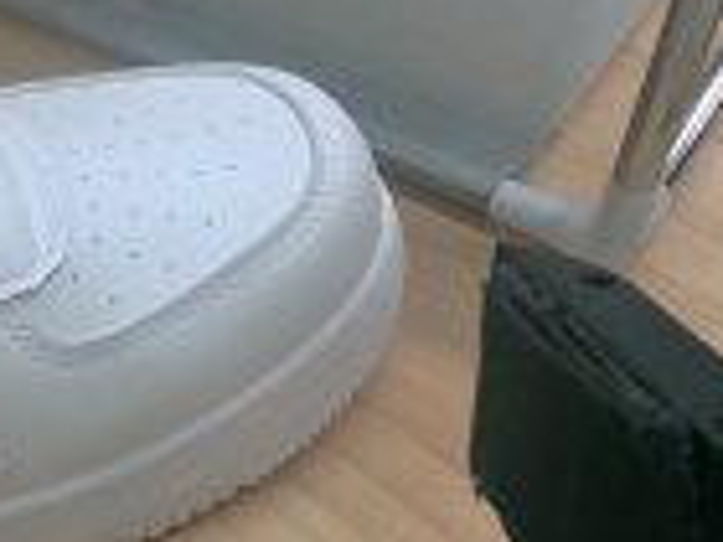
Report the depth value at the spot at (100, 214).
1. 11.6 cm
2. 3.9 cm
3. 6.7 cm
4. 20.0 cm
4. 20.0 cm
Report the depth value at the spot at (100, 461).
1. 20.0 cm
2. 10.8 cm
1. 20.0 cm
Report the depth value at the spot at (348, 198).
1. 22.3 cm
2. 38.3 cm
1. 22.3 cm
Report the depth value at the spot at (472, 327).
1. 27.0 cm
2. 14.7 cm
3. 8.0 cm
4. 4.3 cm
1. 27.0 cm
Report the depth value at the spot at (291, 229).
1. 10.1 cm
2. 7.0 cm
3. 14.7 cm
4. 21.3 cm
4. 21.3 cm
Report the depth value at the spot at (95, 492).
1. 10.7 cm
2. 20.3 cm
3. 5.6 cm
2. 20.3 cm
